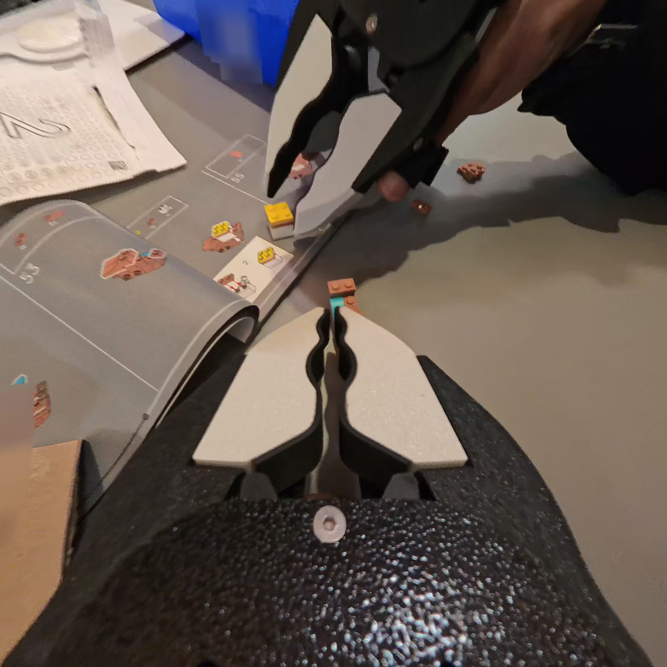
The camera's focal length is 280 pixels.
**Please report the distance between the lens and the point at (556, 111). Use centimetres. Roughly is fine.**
20 centimetres

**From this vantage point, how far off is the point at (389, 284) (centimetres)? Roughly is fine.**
20 centimetres

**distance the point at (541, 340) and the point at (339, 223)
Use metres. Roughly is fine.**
0.16 metres

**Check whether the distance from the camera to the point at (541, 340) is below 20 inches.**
Yes

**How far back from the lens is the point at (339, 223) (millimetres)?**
214 millimetres

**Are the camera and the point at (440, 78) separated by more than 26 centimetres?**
No

